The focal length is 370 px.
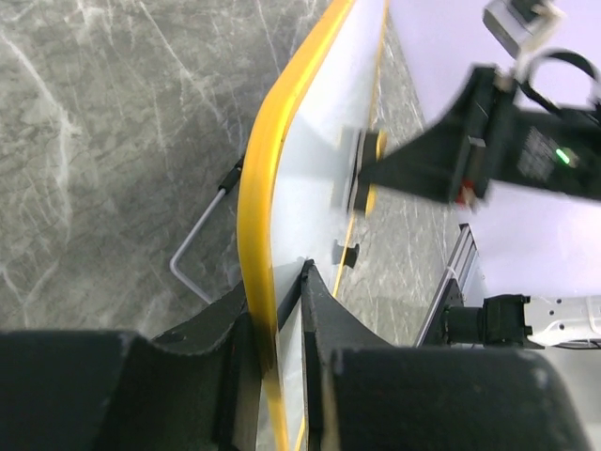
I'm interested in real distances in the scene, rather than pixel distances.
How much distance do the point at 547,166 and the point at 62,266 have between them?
319 mm

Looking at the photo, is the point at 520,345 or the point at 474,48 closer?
the point at 520,345

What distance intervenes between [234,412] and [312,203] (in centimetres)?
8.1

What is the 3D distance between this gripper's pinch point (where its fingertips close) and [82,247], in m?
0.155

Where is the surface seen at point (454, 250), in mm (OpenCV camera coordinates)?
(323, 47, 760)

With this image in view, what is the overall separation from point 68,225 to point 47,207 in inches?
0.60

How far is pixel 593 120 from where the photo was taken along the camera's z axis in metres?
0.238

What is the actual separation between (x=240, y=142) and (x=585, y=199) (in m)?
0.276

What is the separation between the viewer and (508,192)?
0.768m

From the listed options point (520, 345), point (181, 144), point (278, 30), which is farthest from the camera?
point (520, 345)

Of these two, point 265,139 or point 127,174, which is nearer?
point 265,139

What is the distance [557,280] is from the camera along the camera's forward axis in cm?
80.2

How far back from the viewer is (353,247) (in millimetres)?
464

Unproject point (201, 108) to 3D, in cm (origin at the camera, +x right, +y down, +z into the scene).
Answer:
(-8.4, -10.3, 31.7)

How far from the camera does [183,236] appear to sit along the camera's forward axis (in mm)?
287

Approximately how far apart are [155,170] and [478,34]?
0.656 metres

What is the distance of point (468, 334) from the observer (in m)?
0.603

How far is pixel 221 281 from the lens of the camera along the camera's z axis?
0.307 metres

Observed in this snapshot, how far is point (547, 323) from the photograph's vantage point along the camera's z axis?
0.510m

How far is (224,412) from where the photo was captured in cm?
6.6

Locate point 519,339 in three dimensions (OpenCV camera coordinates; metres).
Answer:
(0.322, 0.163, 0.530)

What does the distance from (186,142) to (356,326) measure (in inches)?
10.10

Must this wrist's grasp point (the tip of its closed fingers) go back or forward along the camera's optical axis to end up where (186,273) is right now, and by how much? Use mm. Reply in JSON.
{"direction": "forward", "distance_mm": 135}

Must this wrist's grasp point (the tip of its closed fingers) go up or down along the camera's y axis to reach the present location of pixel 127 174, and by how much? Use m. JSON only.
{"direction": "up", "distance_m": 0.056}

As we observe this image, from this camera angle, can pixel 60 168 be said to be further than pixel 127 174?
No

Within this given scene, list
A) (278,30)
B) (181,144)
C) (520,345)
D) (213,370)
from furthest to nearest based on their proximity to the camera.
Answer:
1. (520,345)
2. (278,30)
3. (181,144)
4. (213,370)

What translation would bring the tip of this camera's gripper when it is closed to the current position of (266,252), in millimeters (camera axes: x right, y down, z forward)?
(-1, -12, -70)
